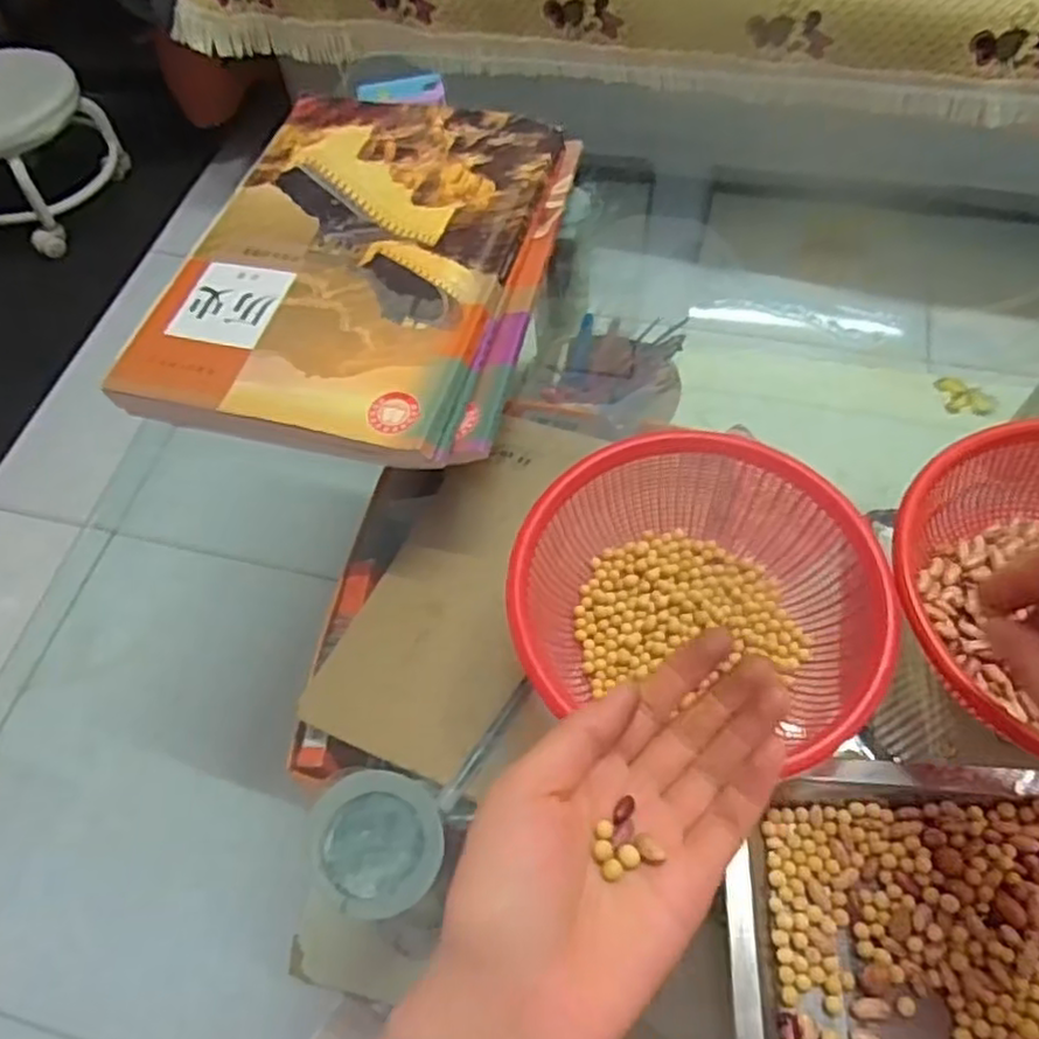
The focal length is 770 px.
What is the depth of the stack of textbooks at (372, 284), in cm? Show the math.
Edges: (420, 103), (311, 449)
Real size ≈ 24.0 cm
Size in pixels = sqrt((420 - 311)^2 + (449 - 103)^2) = 363 px
Distance = focal length * real size / size in pixels = 770 * 24.0 / 363 = 50.9 cm
